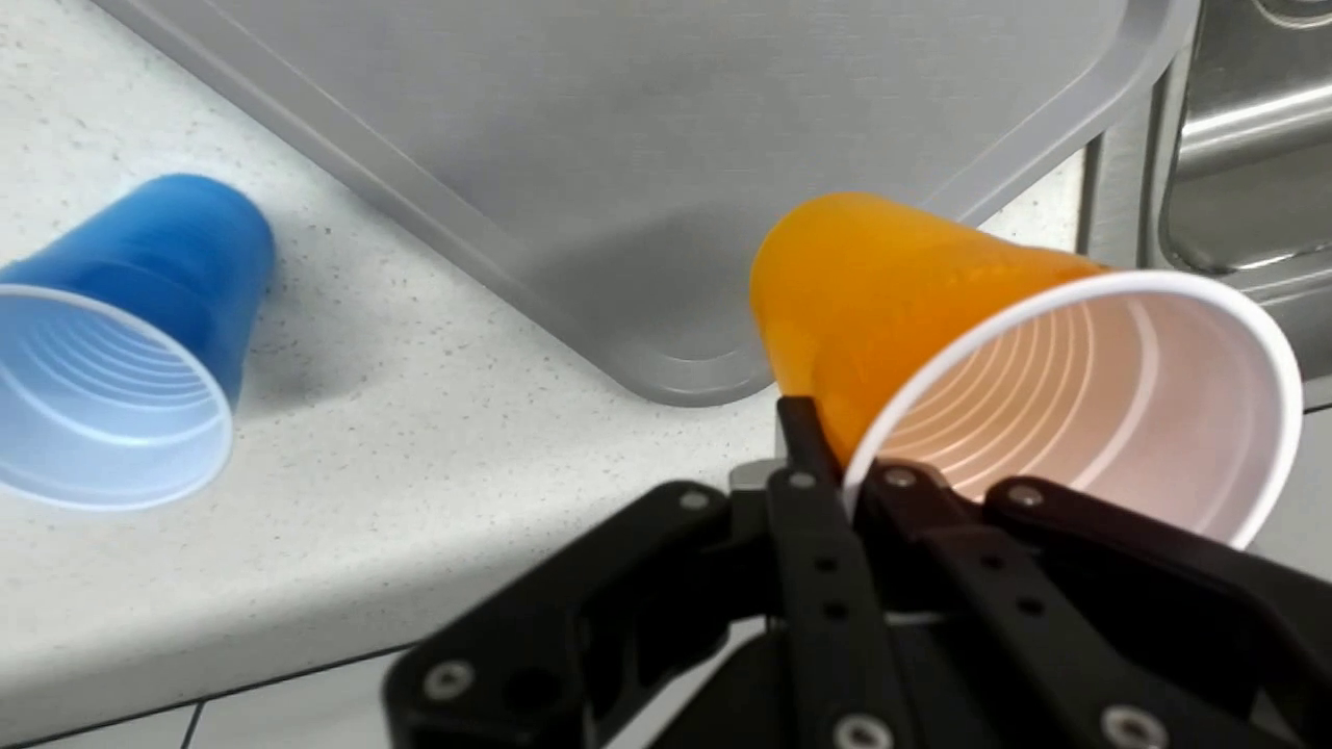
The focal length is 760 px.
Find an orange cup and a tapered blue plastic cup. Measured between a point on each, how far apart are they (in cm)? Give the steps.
Orange cup: at (1117, 422), depth ≈ 18.0 cm
Tapered blue plastic cup: at (131, 300), depth ≈ 22.7 cm
Offset across the image ≈ 26.9 cm
Depth offset = 22.7 − 18.0 = 4.7 cm
Distance = √(offset across the image² + depth offset²) = √(26.9² + 4.7²) = 27.3 cm
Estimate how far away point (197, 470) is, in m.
0.268
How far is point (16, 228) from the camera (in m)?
0.318
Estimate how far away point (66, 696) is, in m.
0.498
